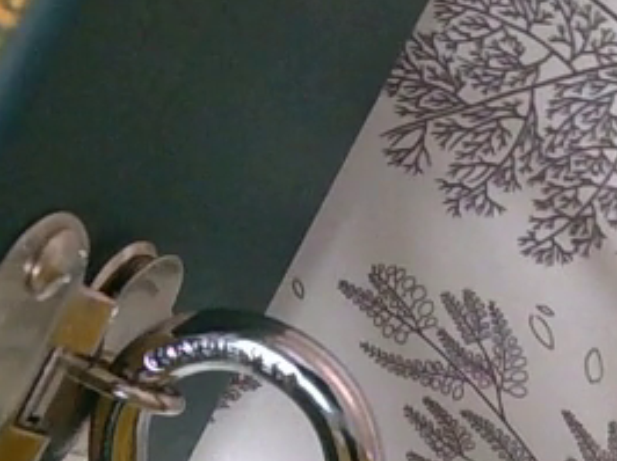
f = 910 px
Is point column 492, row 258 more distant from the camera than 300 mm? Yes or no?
no
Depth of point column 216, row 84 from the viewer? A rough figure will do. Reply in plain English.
I'd say 77 mm.
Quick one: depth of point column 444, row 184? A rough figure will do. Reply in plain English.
About 145 mm from the camera.
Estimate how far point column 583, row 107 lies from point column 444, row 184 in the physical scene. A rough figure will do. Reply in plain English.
~26 mm
